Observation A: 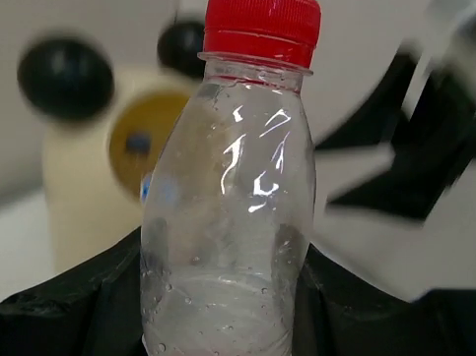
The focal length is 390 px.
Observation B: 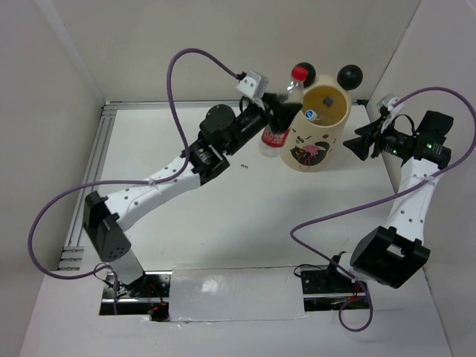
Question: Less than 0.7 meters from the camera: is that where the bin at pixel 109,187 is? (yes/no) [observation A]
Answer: Yes

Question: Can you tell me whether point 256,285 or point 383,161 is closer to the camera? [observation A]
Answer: point 256,285

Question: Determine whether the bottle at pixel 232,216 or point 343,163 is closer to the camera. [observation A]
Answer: bottle at pixel 232,216

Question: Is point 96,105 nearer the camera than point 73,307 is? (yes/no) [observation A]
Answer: No

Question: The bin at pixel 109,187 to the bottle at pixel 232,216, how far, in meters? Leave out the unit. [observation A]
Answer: 0.251

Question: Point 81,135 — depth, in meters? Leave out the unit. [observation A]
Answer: 0.321

